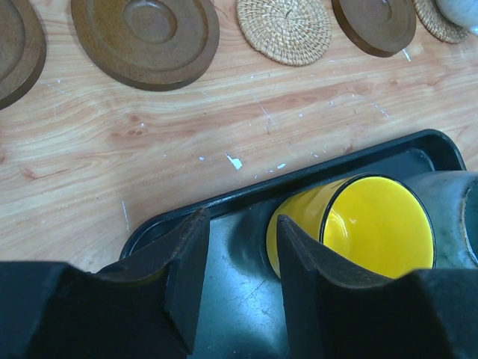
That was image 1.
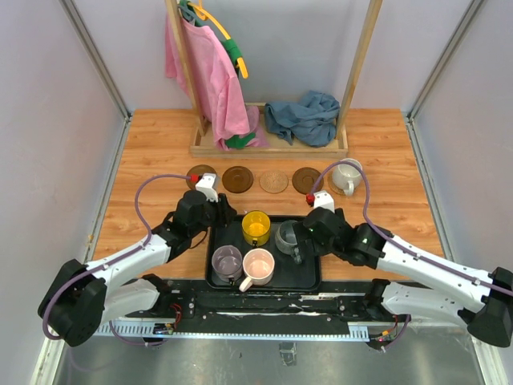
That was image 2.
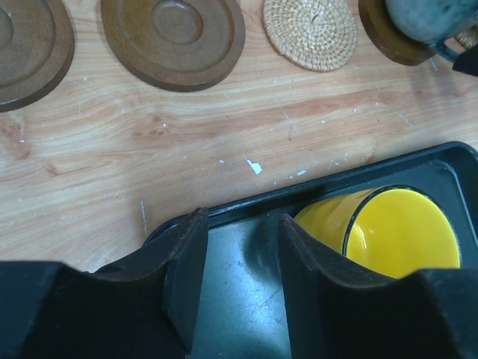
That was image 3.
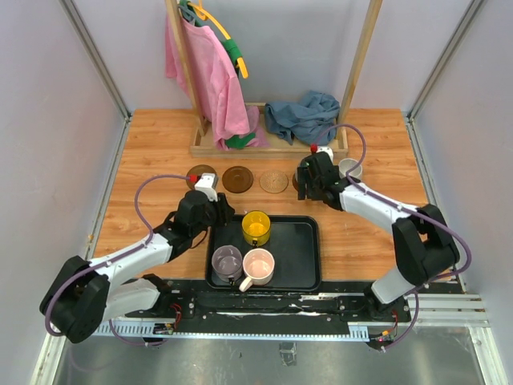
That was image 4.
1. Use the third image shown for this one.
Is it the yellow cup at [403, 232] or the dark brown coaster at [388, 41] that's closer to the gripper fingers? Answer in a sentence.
Of the two candidates, the yellow cup at [403, 232] and the dark brown coaster at [388, 41], the one nearest the TCP is the yellow cup.
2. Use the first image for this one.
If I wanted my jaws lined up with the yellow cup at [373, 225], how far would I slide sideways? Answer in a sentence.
The lateral offset of the yellow cup at [373, 225] from the gripper fingertips is 102 millimeters right.
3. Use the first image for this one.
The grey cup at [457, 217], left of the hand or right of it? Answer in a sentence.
With the gripper as reference, the grey cup at [457, 217] sits to the right.
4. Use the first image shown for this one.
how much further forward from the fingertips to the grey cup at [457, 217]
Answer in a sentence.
The gripper's remaining advance to be level with the grey cup at [457, 217] is 31 millimeters.
